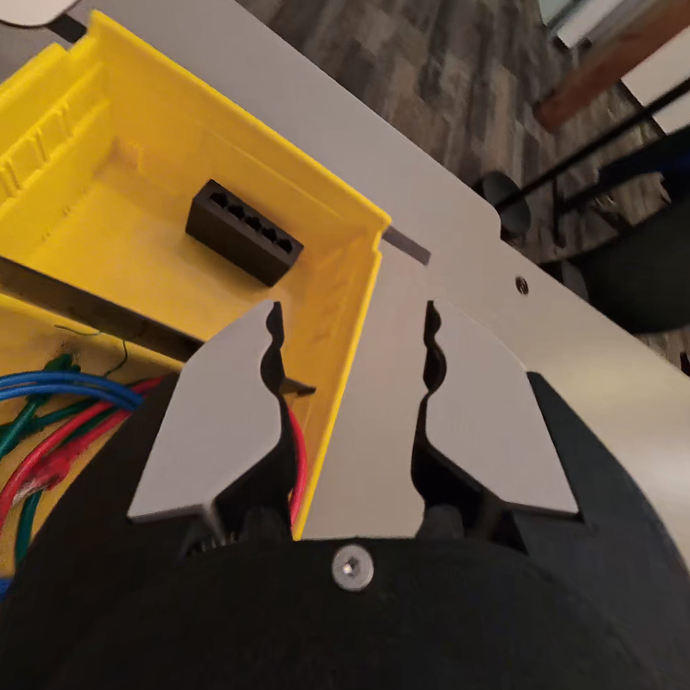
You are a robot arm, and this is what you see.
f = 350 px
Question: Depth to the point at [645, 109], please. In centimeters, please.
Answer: 120.7

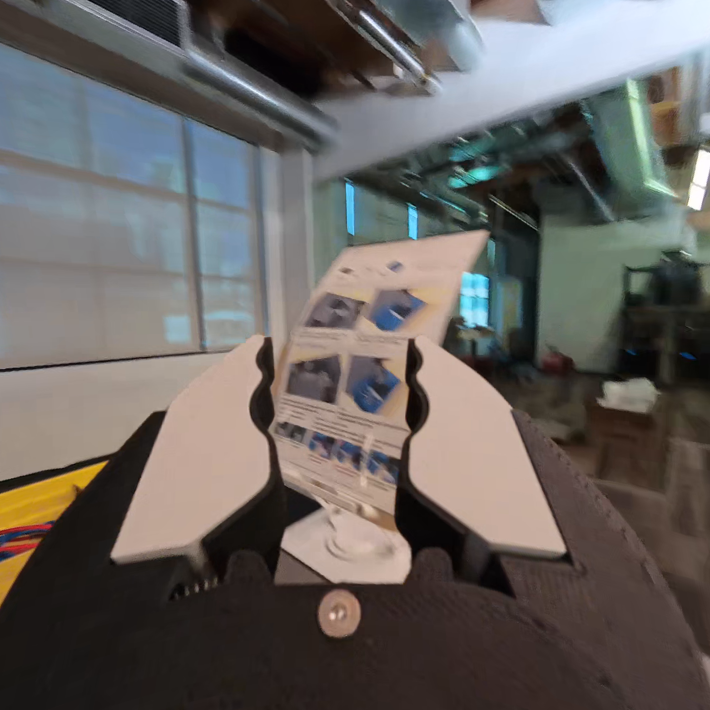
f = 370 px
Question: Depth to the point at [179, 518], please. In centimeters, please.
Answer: 6.5

